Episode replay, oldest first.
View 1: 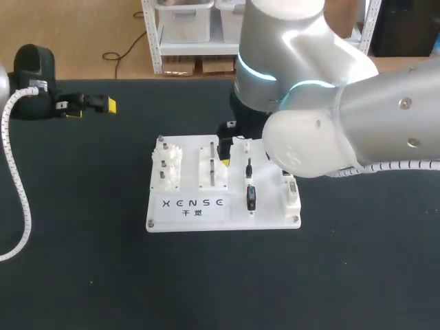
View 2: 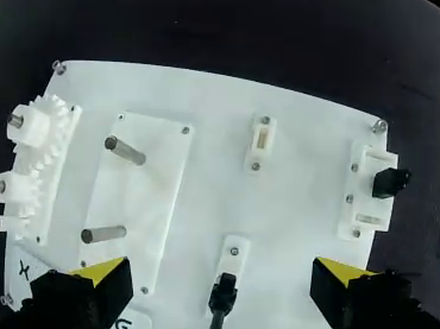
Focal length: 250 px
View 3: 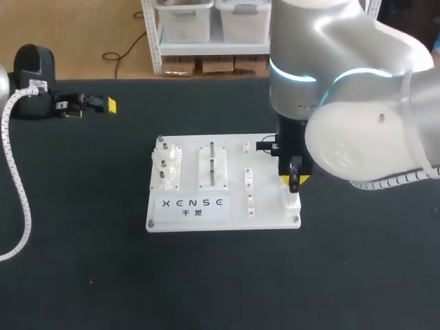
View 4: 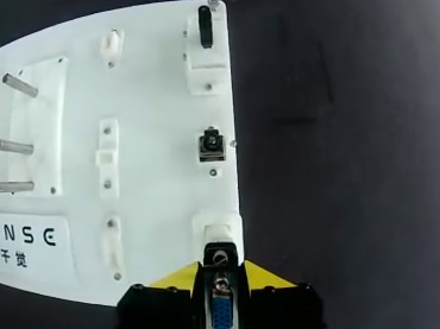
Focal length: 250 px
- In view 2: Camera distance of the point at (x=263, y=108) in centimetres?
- Its depth is about 16.9 cm.
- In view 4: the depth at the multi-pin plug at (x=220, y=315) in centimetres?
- I'd estimate 8.9 cm.
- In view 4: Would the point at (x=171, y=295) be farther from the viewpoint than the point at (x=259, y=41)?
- no
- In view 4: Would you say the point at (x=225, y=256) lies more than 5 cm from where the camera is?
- yes
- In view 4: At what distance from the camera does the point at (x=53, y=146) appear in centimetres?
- I'd say 17.0 cm.
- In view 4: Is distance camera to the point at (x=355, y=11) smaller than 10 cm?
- no
